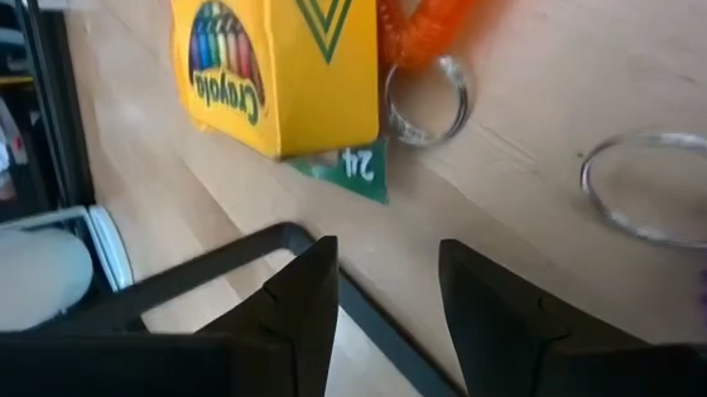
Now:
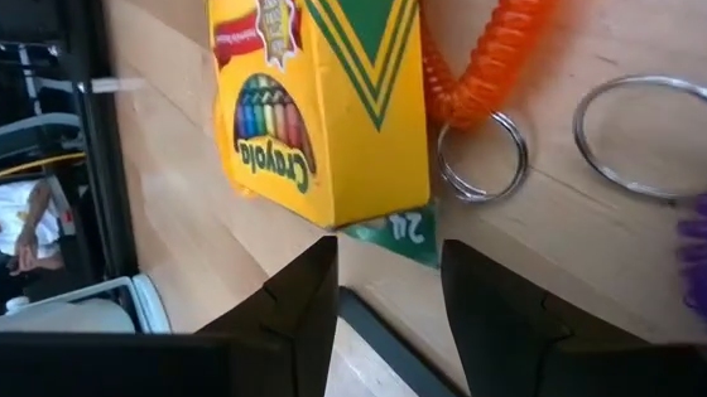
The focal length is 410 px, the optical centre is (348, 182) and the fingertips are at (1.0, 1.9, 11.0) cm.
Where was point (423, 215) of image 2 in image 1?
[373, 153]
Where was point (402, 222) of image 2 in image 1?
[354, 160]
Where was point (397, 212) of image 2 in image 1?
[347, 148]
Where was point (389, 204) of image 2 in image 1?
[337, 138]
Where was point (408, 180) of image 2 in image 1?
[357, 115]
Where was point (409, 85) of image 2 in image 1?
[361, 17]
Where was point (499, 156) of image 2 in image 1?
[441, 101]
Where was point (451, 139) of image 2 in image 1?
[400, 83]
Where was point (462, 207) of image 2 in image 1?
[404, 148]
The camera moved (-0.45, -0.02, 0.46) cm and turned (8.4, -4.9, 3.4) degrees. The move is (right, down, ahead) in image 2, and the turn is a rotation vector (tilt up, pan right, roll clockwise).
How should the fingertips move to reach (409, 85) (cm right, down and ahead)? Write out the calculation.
Match in image 1: (361, 17)
Lens distortion: small
Corrected for the turn = (361, 17) rotated by (-8.4, 4.9, -3.4) degrees = (387, 81)
Parallax in x = 387 − 409 = -22 px
Pixels from centre = 387 − 348 = 39 px
Depth = (focal length × move right − pixels from centre × move ahead) / parallax = (410 × (-0.45) − 39 × 0.46) / (-22) = (-184.5 − 17.94) / (-22) = -202.44 / (-22) = 9.2 cm
Right of the camera = (x − centre x) × depth / focal length = (409 − 348) × 9.2 / 410 = 1.4 cm
Down from the camera = (y − centre y) × depth / focal length = (85 − 182) × 9.2 / 410 = -2.2 cm
Offset = (right, down, depth) − fingertips = (1.4, -2.2, 9.2) − (1.0, 1.9, 11.0) = (0.4, -4.1, -1.8) cm
Would the fingertips close on that exact spot? no
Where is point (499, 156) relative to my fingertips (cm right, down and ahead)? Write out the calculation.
Match in image 1: (441, 101)
Lens distortion: small
Corrected for the turn = (441, 101) rotated by (-8.4, 4.9, -3.4) degrees = (473, 155)
Parallax in x = 473 − 499 = -26 px
Pixels from centre = 473 − 348 = 125 px
Depth = (focal length × move right − pixels from centre × move ahead) / parallax = (410 × (-0.45) − 125 × 0.46) / (-26) = (-184.5 − 57.5) / (-26) = -242 / (-26) = 9.3 cm
Right of the camera = (x − centre x) × depth / focal length = (499 − 348) × 9.3 / 410 = 3.4 cm
Down from the camera = (y − centre y) × depth / focal length = (156 − 182) × 9.3 / 410 = -0.6 cm
Offset = (right, down, depth) − fingertips = (3.4, -0.6, 9.3) − (1.0, 1.9, 11.0) = (2.4, -2.5, -1.7) cm
Would the fingertips close on that exact spot? no
